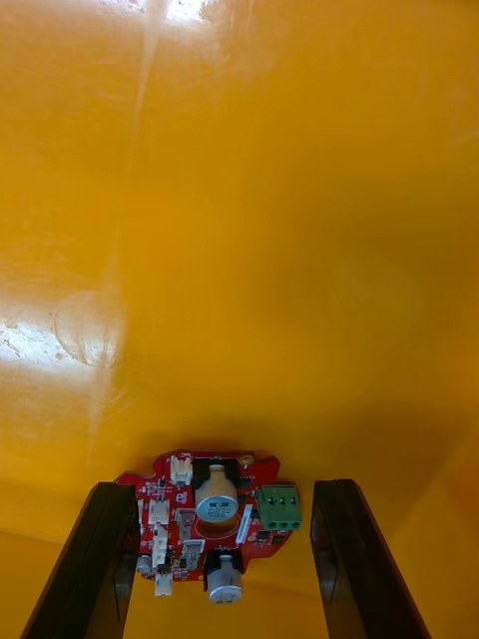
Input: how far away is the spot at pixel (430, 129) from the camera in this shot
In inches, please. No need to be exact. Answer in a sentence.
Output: The depth of the spot at pixel (430, 129) is 4in.
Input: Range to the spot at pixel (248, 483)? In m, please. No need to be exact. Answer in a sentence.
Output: The camera sees the spot at pixel (248, 483) at a depth of 0.16m.
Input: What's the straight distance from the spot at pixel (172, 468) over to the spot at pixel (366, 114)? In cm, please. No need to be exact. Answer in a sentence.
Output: Between the spot at pixel (172, 468) and the spot at pixel (366, 114), the distance is 13cm.
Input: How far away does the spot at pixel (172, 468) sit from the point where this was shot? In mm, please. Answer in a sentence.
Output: Seen from the camera, the spot at pixel (172, 468) lies at a depth of 146mm.
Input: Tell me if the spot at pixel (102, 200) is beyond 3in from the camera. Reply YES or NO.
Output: YES
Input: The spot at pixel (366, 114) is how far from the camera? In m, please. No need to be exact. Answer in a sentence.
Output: The spot at pixel (366, 114) lies at roughly 0.11m from the camera.
